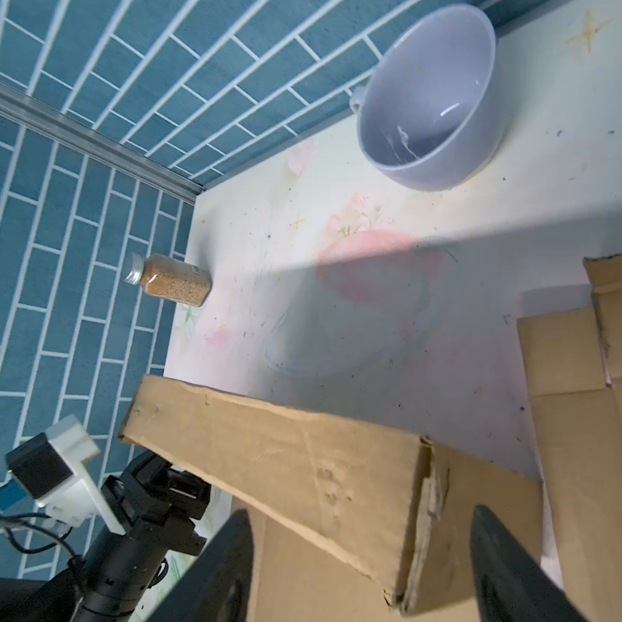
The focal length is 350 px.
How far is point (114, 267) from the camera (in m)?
0.647
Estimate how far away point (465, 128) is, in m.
0.236
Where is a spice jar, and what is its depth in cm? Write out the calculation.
Pixel: (169, 279)
Opposite edges: (163, 297), (175, 260)
Apparent size = sqrt((175 - 163)^2 + (297 - 260)^2) = 39 px
True size ≈ 5.8 cm
Distance from the camera = focal length * true size / apparent size = 350 * 5.8 / 39 = 52.1 cm
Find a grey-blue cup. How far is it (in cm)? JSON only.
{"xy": [428, 104], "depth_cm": 32.2}
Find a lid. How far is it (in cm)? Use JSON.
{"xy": [135, 273], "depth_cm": 51.1}
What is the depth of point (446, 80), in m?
0.304
